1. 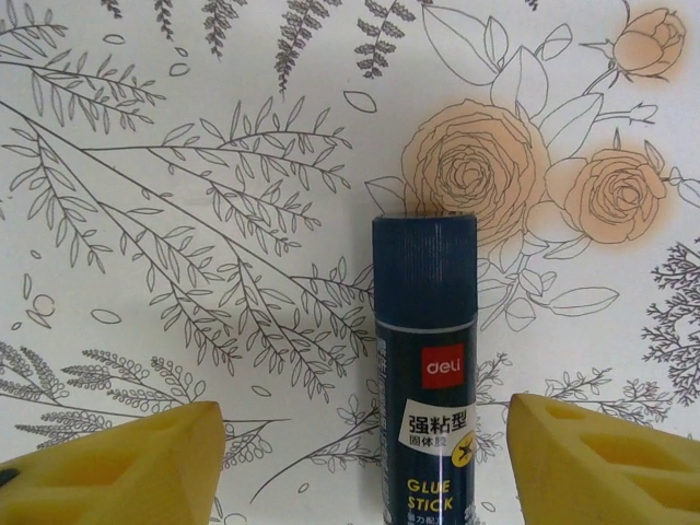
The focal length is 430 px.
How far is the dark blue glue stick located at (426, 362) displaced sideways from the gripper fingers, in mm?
Right 15 millimeters
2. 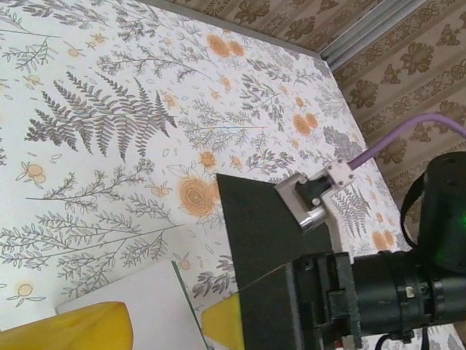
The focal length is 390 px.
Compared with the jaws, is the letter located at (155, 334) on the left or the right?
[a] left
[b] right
a
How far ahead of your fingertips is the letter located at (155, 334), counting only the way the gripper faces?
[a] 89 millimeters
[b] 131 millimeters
b
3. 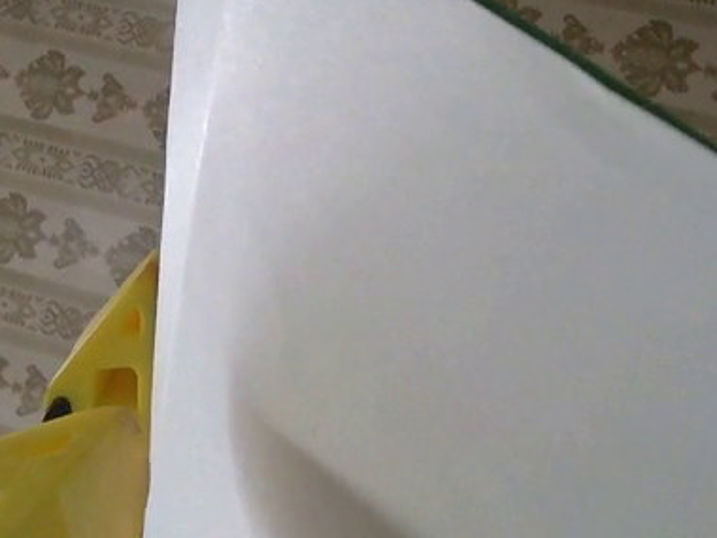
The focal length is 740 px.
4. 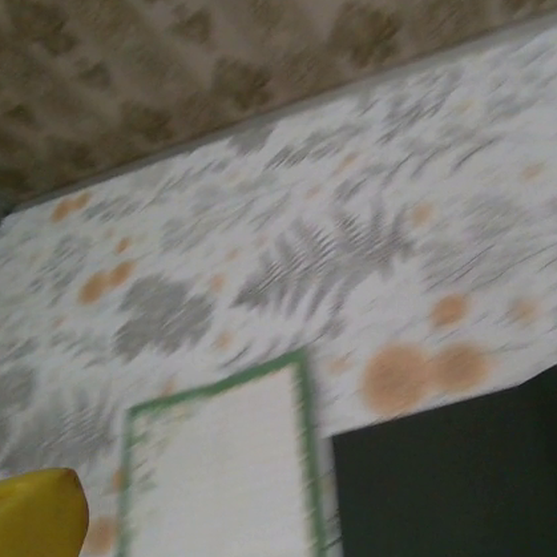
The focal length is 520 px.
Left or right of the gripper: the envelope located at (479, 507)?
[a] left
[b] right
b
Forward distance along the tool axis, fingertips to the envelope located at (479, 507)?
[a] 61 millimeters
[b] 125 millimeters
b
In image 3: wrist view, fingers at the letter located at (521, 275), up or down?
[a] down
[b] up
b
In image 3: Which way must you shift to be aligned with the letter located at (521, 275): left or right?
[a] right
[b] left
a
